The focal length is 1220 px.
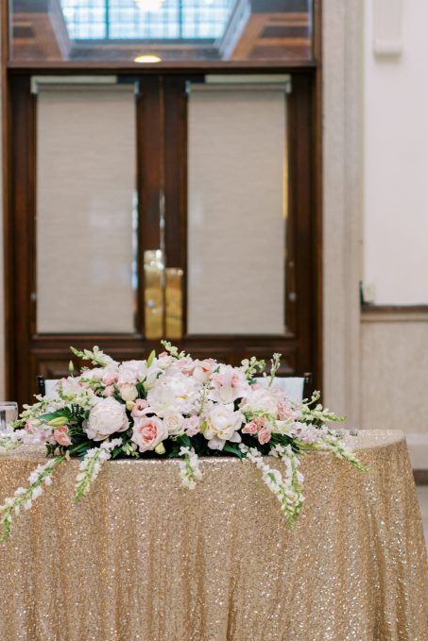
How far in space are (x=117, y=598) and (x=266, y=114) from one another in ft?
15.4

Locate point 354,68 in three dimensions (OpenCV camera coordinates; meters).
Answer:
(0.84, -1.51, 7.35)

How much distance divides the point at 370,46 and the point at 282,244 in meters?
1.31

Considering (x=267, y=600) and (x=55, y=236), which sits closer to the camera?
(x=267, y=600)

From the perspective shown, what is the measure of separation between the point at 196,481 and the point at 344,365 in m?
4.04

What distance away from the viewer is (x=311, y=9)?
7.45 m

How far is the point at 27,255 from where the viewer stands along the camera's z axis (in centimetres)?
754

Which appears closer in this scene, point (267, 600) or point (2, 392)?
point (267, 600)

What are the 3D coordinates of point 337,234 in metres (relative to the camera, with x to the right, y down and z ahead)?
(0.75, -0.52, 7.39)

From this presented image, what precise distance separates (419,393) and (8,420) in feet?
13.6

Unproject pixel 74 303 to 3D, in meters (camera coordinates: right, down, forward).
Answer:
(-0.87, -0.11, 7.60)

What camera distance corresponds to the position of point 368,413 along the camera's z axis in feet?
24.4

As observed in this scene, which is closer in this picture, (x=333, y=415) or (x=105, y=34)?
(x=333, y=415)

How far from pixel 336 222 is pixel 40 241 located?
1.83 m

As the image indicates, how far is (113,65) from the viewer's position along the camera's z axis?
7399mm

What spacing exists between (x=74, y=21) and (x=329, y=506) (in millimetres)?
4615

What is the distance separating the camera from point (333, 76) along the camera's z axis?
24.2 feet

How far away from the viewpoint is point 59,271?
7598mm

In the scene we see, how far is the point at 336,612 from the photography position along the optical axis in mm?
3614

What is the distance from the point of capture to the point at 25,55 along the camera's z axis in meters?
7.38

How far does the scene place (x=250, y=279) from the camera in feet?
25.2
